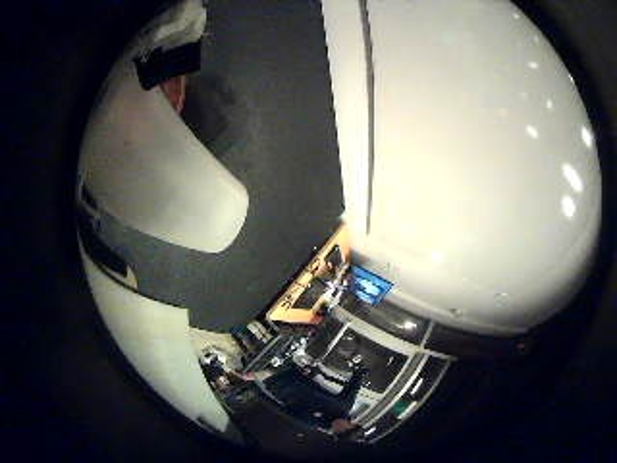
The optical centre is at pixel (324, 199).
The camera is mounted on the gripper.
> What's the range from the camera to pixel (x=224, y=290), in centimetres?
32.9 cm.
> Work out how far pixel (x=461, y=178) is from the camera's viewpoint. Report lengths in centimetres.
41.3 cm.
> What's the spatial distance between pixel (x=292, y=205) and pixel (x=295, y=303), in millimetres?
665 mm.
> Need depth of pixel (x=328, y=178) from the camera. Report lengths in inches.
25.3 in.
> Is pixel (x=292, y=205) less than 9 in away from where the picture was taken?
No.
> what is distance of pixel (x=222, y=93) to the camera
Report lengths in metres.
0.218 m.
